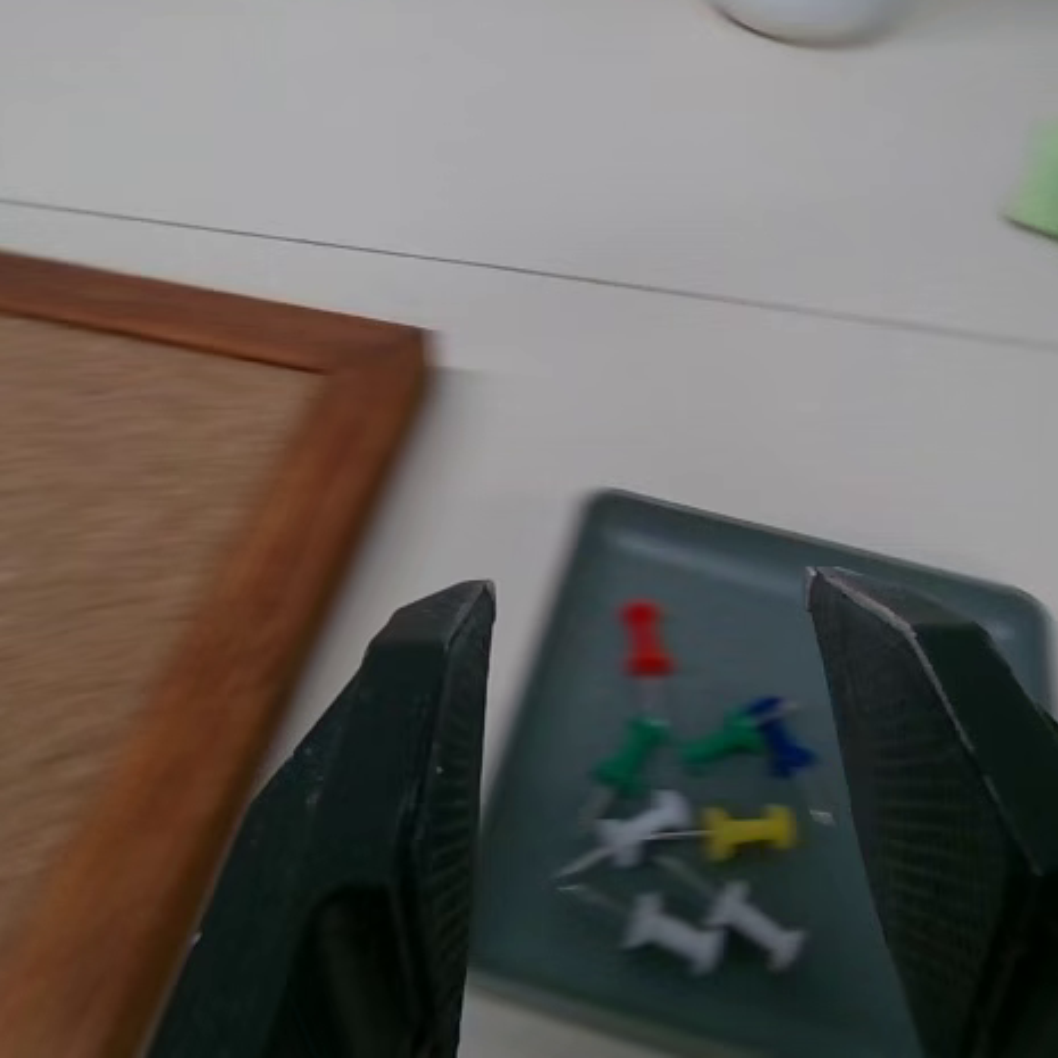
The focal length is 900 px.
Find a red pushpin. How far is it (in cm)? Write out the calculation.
Position in the image: (651, 665)
Endpoints: (644, 600), (654, 718)
Size in the image = √((654 − 644)² + (718 − 600)²) = 118 px
True size ≈ 2.3 cm
Distance from the camera = focal length × true size ÷ size in the image = 900 × 2.3 ÷ 118 = 17.5 cm
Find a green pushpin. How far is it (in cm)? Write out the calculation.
Position in the image: (738, 738)
Endpoints: (681, 749), (758, 729)
Size in the image = √((758 − 681)² + (749 − 729)²) = 80 px
True size ≈ 1.5 cm
Distance from the camera = focal length × true size ÷ size in the image = 900 × 1.5 ÷ 80 = 16.9 cm
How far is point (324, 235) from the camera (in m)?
0.245
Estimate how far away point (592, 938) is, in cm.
13.9
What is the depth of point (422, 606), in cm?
9.5
